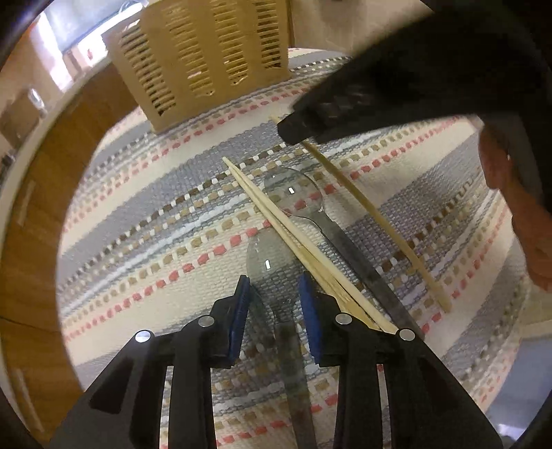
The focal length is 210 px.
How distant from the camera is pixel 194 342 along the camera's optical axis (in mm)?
65

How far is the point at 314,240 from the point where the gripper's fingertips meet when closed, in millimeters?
39

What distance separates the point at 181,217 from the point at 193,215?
1.1cm

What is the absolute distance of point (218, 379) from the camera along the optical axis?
11.0 centimetres

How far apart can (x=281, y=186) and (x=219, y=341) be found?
0.118 meters

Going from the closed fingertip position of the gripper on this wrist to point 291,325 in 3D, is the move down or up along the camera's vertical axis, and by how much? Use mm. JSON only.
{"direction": "down", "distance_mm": 25}

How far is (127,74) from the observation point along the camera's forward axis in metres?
0.130

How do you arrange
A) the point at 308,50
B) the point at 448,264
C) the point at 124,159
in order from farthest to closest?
the point at 308,50, the point at 124,159, the point at 448,264

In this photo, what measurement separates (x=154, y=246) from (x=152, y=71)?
0.176 metres

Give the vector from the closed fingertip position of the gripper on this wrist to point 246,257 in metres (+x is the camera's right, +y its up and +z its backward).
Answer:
(-0.020, 0.015, -0.010)

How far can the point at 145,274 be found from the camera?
0.463ft

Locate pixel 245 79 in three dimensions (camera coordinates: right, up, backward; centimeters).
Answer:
(-3.6, 17.8, -20.6)

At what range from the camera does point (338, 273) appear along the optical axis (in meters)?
0.130

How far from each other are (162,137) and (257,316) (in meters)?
0.209

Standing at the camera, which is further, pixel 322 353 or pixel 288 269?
pixel 288 269

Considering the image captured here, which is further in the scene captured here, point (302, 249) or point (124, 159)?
point (124, 159)

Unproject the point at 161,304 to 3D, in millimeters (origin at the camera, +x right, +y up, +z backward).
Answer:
(-83, -56, -132)

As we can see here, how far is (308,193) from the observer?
0.508ft

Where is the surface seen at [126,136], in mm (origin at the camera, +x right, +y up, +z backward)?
(-201, 123, -212)

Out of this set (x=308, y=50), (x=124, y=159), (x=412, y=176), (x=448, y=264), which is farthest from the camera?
(x=308, y=50)

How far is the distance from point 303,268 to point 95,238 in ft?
0.669

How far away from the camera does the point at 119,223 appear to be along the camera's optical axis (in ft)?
0.530

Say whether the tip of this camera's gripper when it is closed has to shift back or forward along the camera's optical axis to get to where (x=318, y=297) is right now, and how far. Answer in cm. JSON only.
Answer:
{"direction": "back", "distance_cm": 3.4}

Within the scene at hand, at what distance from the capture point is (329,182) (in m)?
0.157

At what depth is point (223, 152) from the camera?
0.179m

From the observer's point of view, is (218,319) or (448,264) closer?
(218,319)

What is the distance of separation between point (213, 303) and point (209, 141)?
0.147 meters
